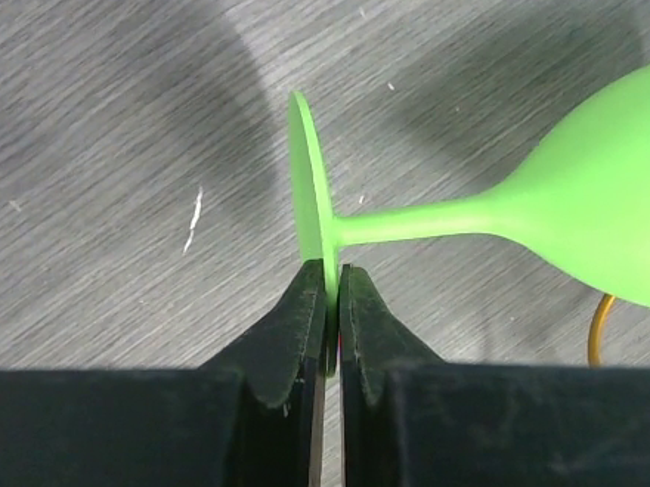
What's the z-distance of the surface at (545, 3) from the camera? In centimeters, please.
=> 20.2 cm.
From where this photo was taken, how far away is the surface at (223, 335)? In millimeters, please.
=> 226 mm.
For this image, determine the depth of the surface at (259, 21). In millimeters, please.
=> 181 mm.
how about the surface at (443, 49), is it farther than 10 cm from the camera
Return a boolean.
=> True
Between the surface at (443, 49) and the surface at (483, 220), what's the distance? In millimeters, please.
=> 76 mm.
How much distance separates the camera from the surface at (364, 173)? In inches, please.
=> 8.3 in.
